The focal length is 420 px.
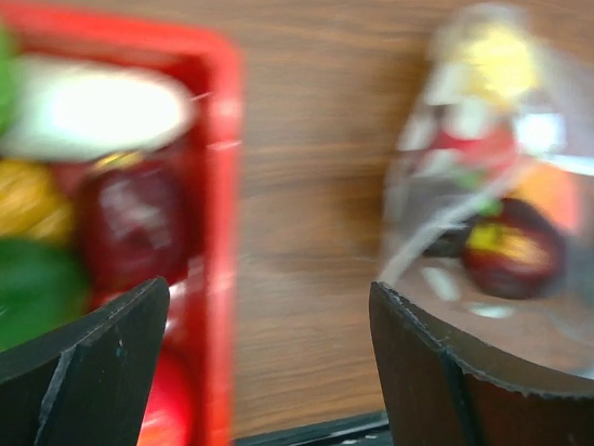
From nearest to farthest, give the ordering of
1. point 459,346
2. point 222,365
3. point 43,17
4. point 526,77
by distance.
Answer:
point 459,346 → point 43,17 → point 222,365 → point 526,77

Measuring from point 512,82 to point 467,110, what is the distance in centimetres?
4.2

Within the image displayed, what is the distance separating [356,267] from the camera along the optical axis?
0.367 metres

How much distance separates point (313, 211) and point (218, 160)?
0.416ft

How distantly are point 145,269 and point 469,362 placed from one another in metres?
0.190

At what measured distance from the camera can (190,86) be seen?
0.265m

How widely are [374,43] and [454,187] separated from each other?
0.476ft

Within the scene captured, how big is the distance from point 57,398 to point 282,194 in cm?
26.6

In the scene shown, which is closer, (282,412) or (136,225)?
(136,225)

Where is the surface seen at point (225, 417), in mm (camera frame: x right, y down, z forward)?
(-44, 119, 256)

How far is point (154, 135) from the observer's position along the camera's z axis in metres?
0.247

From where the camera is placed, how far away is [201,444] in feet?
0.861

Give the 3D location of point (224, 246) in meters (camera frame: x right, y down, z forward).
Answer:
(-0.042, 0.013, 0.243)

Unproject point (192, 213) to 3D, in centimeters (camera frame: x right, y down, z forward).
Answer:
(-6.2, -0.5, 24.6)

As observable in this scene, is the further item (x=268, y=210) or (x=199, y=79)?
(x=268, y=210)

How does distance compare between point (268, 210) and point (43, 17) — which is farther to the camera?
point (268, 210)

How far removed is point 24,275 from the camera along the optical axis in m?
0.197

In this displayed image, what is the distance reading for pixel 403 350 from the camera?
0.351ft

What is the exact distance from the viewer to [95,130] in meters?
0.233

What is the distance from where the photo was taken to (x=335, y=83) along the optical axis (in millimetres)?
339

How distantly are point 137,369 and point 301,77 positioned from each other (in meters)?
0.266

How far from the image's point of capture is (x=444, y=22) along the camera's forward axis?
36.9cm

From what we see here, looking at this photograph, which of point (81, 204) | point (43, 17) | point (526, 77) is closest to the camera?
point (43, 17)
